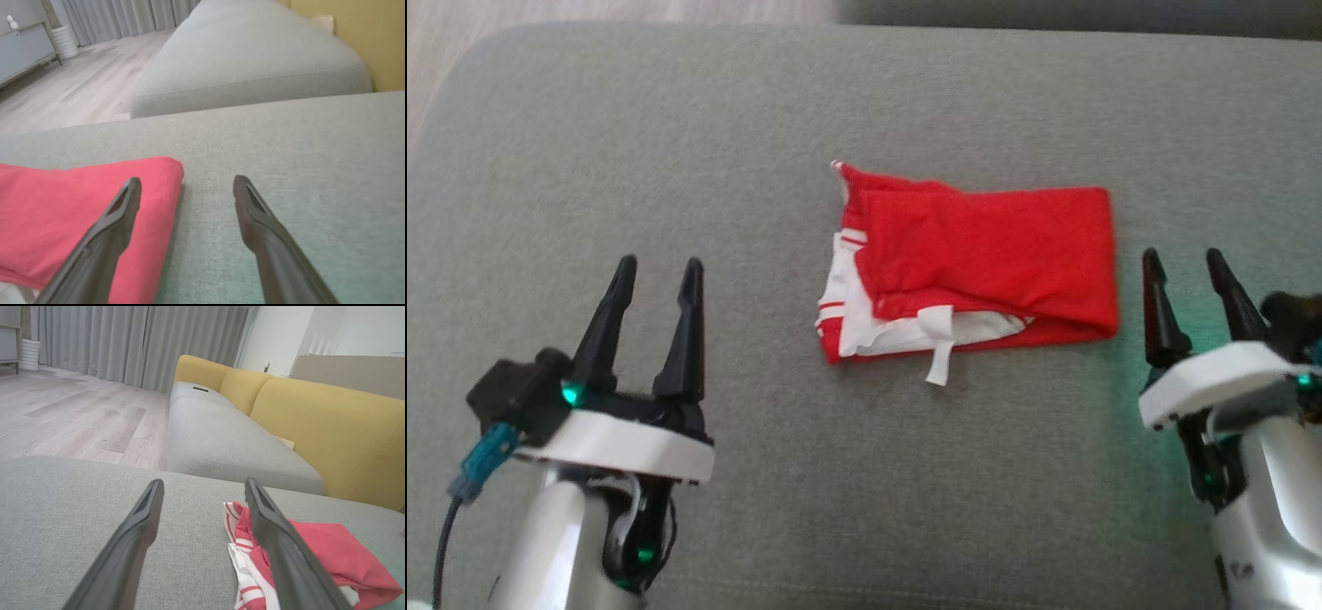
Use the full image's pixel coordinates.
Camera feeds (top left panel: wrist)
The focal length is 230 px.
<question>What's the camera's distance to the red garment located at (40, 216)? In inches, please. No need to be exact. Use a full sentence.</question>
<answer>From the viewpoint of this photo, the red garment located at (40, 216) is 6 in away.</answer>
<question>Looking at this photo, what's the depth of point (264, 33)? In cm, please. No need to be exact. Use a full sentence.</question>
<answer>Seen from the camera, point (264, 33) lies at a depth of 67 cm.</answer>
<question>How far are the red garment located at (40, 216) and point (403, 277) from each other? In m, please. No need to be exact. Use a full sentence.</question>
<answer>The vector from the red garment located at (40, 216) to point (403, 277) has a length of 0.22 m.</answer>
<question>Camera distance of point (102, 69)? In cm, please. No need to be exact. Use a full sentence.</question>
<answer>Seen from the camera, point (102, 69) lies at a depth of 218 cm.</answer>
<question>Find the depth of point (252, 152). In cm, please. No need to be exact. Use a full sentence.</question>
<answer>The camera is separated from point (252, 152) by 23 cm.</answer>
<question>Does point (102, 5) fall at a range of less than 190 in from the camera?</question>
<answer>Yes.</answer>
